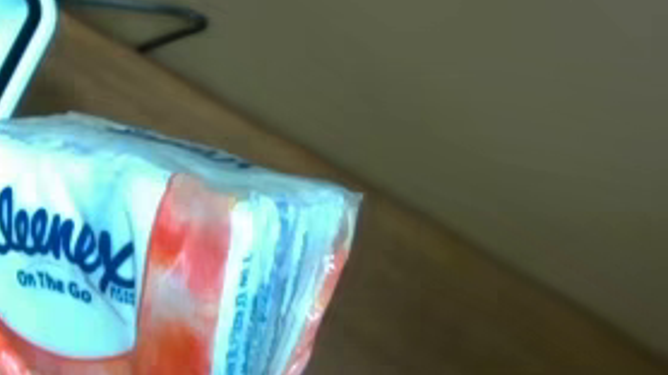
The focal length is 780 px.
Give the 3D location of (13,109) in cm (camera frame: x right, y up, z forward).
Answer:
(-14.5, 3.5, 33.3)

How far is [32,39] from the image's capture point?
0.338 meters

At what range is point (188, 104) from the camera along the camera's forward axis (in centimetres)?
49.0

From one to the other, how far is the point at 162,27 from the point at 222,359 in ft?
1.330

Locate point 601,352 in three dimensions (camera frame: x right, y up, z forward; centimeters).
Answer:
(21.1, -13.3, 68.4)

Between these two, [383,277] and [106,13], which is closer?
[106,13]

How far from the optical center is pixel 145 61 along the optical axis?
478 millimetres

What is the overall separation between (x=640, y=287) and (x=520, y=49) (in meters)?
0.290

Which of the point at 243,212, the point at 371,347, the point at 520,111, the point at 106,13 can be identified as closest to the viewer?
the point at 243,212

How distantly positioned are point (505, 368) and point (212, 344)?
55.1cm

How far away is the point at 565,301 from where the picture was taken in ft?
2.216

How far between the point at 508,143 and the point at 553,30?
0.105m

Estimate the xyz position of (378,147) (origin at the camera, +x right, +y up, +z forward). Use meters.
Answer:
(0.027, 0.027, 0.537)

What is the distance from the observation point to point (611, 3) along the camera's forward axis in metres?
0.401

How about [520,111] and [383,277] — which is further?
[383,277]

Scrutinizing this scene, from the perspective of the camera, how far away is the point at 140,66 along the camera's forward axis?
47.5 centimetres

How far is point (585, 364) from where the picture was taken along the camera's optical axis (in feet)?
2.179

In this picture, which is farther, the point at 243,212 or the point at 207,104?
the point at 207,104

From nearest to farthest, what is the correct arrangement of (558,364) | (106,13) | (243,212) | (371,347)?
(243,212) → (106,13) → (371,347) → (558,364)

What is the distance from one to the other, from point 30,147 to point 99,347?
2.6 cm

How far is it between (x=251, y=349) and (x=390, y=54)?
38.4cm

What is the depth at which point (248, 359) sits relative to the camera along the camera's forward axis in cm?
8.3

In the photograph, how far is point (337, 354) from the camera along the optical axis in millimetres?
503
